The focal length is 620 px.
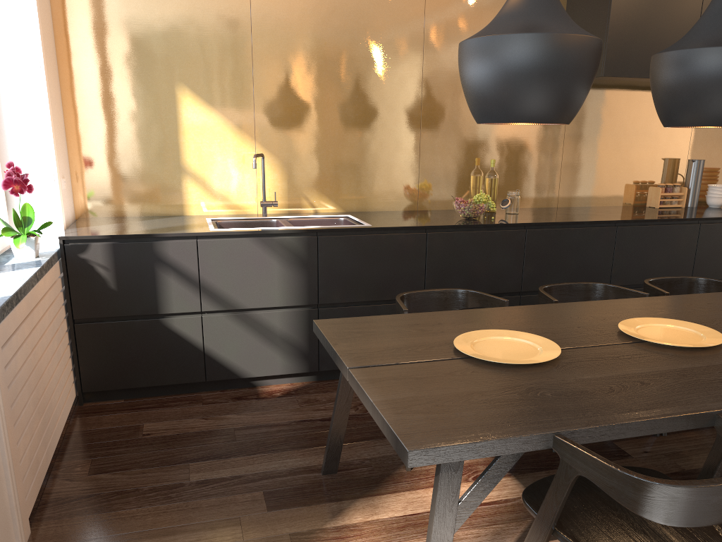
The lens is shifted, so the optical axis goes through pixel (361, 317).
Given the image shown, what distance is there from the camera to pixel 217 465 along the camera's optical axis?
2.69 metres

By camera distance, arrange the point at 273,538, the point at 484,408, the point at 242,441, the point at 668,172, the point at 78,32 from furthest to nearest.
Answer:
1. the point at 668,172
2. the point at 78,32
3. the point at 242,441
4. the point at 273,538
5. the point at 484,408

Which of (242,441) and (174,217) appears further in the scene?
(174,217)

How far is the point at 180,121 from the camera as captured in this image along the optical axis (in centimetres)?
366

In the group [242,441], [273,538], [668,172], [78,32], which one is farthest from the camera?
[668,172]

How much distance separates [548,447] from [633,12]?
3285 mm

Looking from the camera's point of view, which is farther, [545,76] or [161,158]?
[161,158]

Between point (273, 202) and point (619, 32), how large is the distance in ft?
7.59

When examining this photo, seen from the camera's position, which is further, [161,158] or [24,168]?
[161,158]

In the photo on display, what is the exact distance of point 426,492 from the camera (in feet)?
8.22

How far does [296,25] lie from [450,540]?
3.17 meters

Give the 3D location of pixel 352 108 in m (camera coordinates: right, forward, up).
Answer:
(-0.06, 3.91, 1.31)

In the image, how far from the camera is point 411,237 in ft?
11.5

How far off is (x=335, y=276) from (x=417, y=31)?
66.7 inches

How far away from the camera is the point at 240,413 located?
10.4 feet

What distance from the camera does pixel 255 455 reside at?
2.78 m

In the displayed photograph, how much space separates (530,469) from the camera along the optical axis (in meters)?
2.68

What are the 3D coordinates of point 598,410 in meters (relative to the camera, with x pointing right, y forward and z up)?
(0.63, 1.66, -0.25)

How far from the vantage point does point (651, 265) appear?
4.00m

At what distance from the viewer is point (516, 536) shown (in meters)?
2.24

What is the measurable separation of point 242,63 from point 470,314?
2181 mm

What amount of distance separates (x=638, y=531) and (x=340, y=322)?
4.08ft

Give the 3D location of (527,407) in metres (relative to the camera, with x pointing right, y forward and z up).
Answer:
(0.45, 1.67, -0.24)
